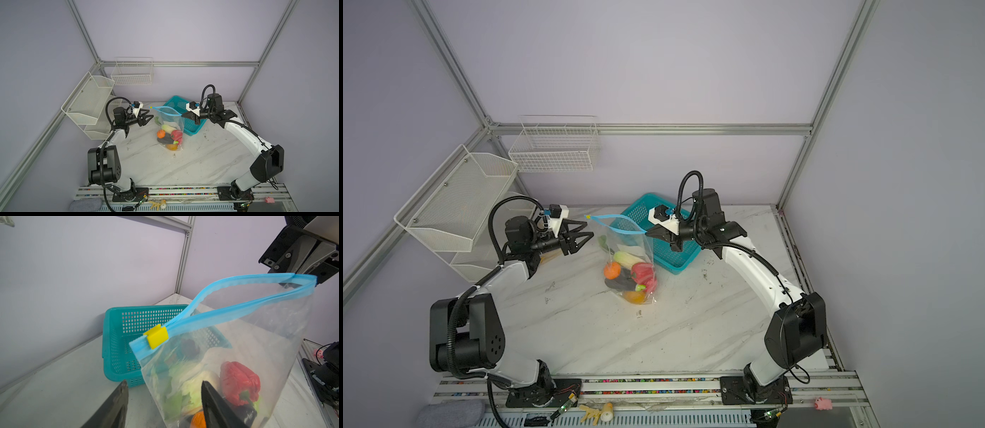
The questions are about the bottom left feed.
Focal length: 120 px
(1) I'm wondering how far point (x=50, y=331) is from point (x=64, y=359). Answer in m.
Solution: 0.085 metres
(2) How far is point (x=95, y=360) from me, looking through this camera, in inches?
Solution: 14.5 inches
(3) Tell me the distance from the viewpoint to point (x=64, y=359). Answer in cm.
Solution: 35.5 centimetres
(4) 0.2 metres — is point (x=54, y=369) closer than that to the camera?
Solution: No
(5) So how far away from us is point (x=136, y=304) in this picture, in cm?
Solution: 59.9 centimetres
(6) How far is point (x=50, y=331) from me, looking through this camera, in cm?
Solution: 33.5 centimetres
